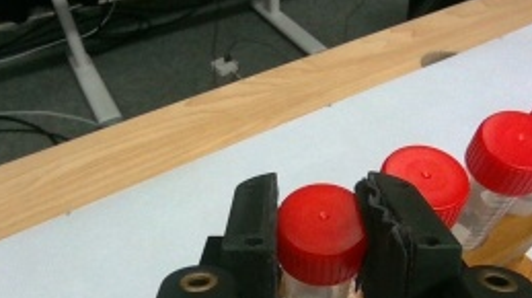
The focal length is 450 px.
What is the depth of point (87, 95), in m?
1.399
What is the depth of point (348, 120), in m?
0.331
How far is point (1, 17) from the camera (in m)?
1.726
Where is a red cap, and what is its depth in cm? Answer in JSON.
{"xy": [319, 229], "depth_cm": 8.5}
